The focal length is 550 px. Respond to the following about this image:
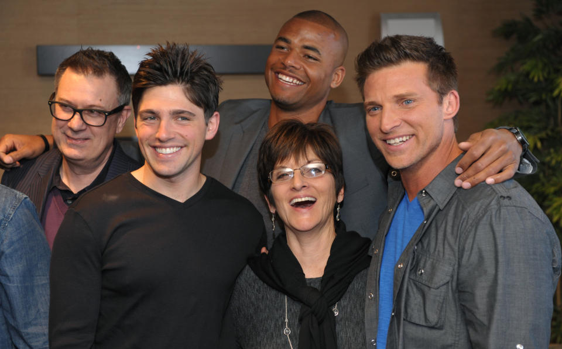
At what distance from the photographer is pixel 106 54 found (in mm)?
2541

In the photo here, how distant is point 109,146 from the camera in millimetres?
2553

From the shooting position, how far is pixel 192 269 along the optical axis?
1929mm

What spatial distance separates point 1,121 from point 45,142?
4.36 feet

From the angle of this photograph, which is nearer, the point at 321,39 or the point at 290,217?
the point at 290,217

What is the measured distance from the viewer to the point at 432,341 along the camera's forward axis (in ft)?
5.71

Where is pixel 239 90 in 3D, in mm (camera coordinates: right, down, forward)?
(-317, -634, 4137)

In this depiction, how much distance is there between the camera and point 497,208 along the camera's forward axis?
165cm

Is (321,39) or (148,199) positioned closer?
(148,199)

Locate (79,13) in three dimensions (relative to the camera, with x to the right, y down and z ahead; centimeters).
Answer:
(-144, -116, 390)

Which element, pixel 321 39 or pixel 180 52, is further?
pixel 321 39

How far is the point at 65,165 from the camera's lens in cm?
254

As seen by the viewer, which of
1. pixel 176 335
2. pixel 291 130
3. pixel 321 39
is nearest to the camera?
pixel 176 335

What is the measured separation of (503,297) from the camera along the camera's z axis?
1.58 meters

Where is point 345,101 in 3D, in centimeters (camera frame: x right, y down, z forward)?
(50, -57, 423)

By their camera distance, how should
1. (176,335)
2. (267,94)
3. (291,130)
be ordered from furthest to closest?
1. (267,94)
2. (291,130)
3. (176,335)

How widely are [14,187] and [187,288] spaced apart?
47.2 inches

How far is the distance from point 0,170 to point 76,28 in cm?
114

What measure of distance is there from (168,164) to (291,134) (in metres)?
0.54

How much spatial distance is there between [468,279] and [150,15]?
10.3 feet

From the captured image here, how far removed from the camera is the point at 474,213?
1.72 metres

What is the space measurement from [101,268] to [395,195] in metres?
1.14

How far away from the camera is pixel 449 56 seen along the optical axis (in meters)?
2.01
